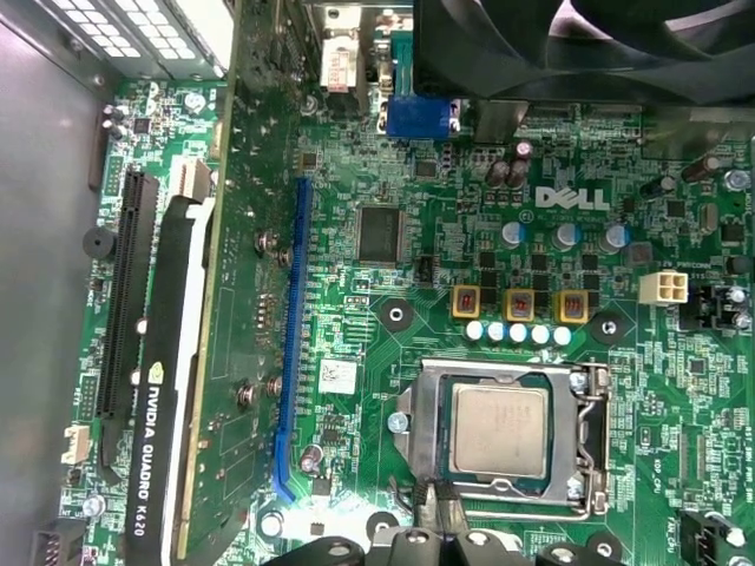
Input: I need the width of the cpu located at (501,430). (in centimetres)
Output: roughly 3.2 cm
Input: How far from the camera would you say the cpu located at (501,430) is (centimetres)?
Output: roughly 15.9 cm
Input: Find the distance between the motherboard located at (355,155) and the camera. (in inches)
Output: roughly 6.9 in
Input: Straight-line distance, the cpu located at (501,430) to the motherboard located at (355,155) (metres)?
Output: roughly 0.113 m
